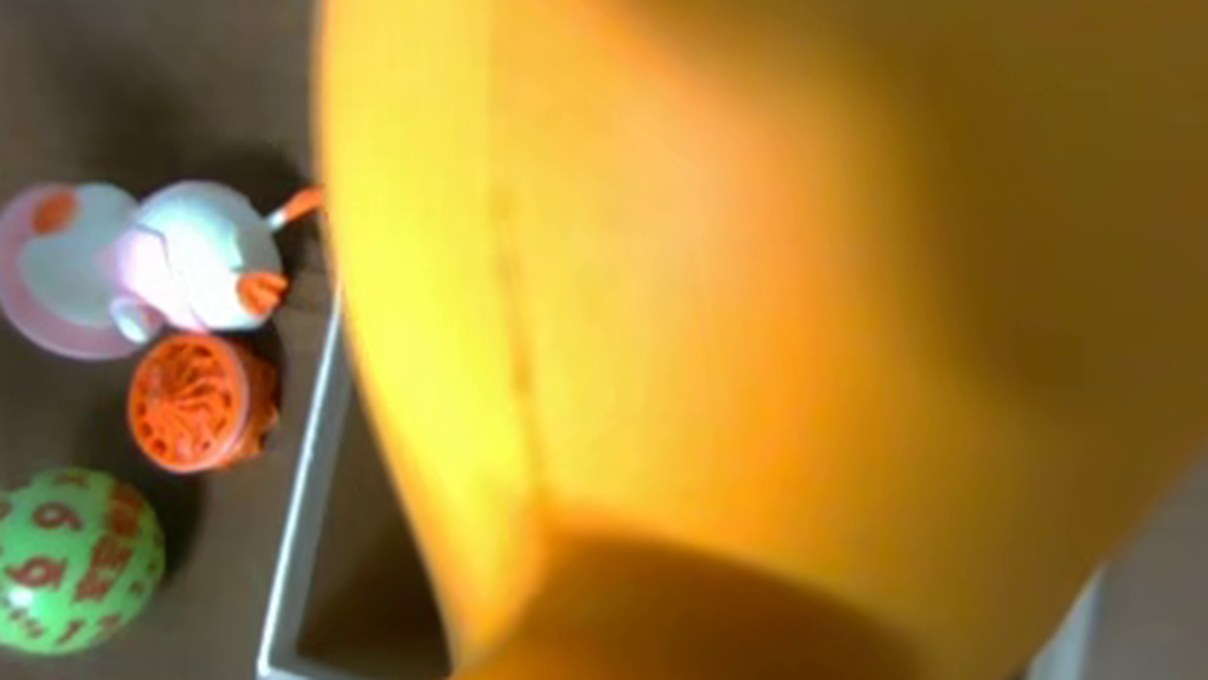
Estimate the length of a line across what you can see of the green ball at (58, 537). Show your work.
Real size: about 6.2 cm
Opposite edges: (58, 472), (58, 652)
Apparent size = 652 - 472 = 180 px
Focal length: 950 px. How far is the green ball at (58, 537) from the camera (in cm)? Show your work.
Distance from the camera = focal length * real size / apparent size = 950 * 6.2 / 180 = 32.7 cm
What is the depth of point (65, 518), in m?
0.320
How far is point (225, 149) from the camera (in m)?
0.382
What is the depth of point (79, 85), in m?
0.406
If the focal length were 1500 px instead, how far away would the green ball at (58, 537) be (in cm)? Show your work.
Distance from the camera = focal length * real size / apparent size = 1500 * 6.2 / 180 = 51.7 cm
